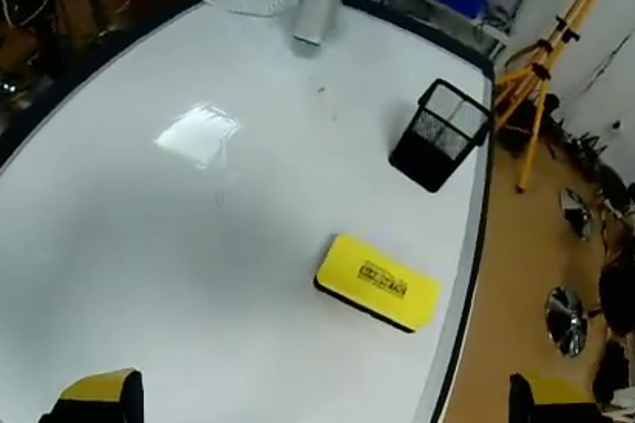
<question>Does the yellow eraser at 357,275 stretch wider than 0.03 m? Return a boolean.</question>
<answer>true</answer>
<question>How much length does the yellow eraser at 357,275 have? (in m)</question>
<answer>Tip to tip, the yellow eraser at 357,275 measures about 0.110 m.</answer>
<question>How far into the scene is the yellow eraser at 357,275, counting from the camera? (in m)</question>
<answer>From where the picture was taken, the yellow eraser at 357,275 is about 0.284 m away.</answer>
